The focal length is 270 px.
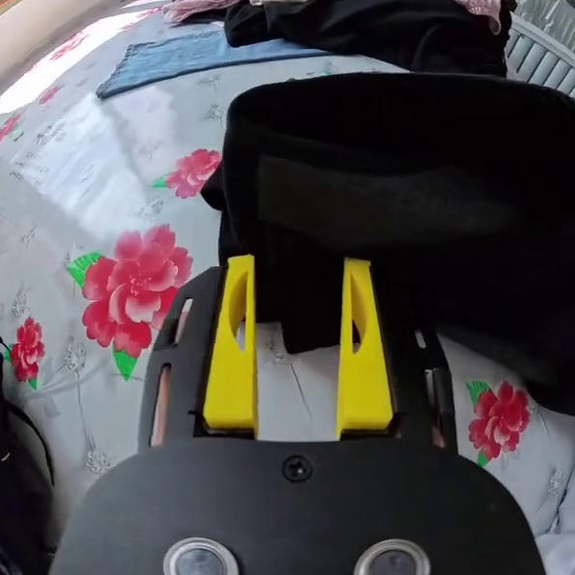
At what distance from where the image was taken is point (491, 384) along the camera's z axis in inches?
9.59

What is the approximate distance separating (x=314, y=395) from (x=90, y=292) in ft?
0.970

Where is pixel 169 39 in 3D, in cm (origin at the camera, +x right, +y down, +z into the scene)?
(-35.6, -69.2, 52.6)

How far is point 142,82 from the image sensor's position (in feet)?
1.466

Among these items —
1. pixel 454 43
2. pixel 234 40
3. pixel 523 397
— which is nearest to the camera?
pixel 523 397

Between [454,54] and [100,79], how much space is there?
88.2 cm

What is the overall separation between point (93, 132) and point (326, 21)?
0.569m

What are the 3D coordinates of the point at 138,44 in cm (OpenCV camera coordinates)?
(-46.6, -70.5, 52.9)

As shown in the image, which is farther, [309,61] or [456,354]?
[309,61]

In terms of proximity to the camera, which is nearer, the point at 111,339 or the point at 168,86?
the point at 111,339

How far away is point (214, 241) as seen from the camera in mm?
312

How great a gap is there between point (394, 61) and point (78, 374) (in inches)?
31.31

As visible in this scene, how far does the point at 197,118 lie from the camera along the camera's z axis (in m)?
0.392

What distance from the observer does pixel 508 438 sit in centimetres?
22.0

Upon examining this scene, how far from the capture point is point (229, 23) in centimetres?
48.0

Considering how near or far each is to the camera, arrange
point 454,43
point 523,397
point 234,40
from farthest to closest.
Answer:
1. point 234,40
2. point 454,43
3. point 523,397

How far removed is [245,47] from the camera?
47.3cm

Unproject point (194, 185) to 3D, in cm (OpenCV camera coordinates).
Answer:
(-12.9, -13.8, 34.2)

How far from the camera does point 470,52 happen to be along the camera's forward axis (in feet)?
1.138

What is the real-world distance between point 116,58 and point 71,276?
738mm

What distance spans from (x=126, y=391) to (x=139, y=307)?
0.318 feet

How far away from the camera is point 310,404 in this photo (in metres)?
0.252

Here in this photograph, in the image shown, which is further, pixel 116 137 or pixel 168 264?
pixel 116 137
